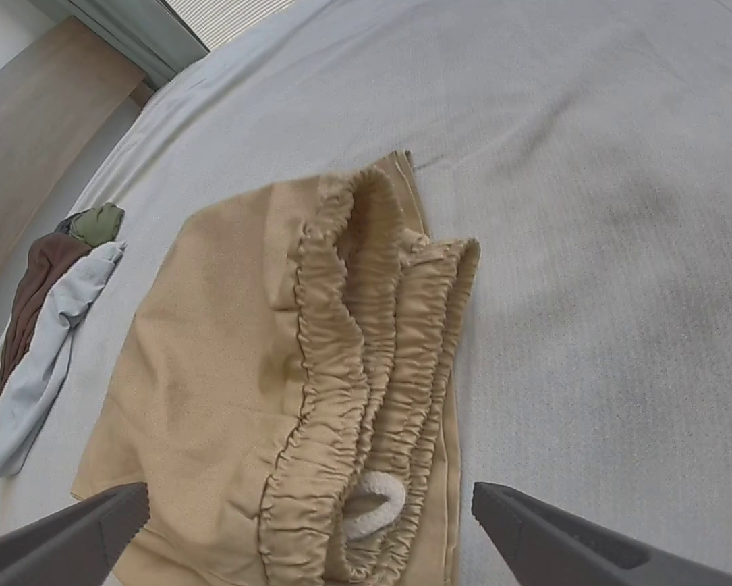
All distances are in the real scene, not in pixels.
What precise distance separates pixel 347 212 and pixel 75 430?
13.65 inches

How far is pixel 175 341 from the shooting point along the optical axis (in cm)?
18.9

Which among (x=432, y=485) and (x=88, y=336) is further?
(x=88, y=336)

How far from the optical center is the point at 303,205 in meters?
0.187

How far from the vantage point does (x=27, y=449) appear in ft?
0.918

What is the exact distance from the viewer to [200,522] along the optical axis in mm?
100

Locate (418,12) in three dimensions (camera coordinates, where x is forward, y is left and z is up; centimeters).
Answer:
(35.6, -7.3, 33.1)

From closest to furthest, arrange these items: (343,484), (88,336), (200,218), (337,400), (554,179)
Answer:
1. (343,484)
2. (337,400)
3. (554,179)
4. (200,218)
5. (88,336)

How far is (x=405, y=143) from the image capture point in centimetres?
23.2

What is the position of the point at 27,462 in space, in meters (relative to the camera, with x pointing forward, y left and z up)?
(0.272, 0.403, -0.205)

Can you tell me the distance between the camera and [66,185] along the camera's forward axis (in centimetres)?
81.5

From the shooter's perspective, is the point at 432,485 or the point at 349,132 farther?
the point at 349,132

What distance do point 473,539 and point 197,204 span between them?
0.377 metres

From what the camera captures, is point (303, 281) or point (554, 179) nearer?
point (303, 281)

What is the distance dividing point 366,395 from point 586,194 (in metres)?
0.136

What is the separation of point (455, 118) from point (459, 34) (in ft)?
0.462

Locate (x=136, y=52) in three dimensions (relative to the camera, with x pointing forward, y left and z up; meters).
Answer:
(0.958, 0.795, 0.898)

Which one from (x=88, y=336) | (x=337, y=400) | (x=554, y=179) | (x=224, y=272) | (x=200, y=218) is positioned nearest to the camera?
(x=337, y=400)

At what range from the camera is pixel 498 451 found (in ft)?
0.394

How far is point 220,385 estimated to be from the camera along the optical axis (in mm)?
162

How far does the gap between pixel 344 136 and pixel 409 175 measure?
10.6cm

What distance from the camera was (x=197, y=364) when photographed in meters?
0.175

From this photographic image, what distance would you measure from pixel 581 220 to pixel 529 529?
0.430 ft
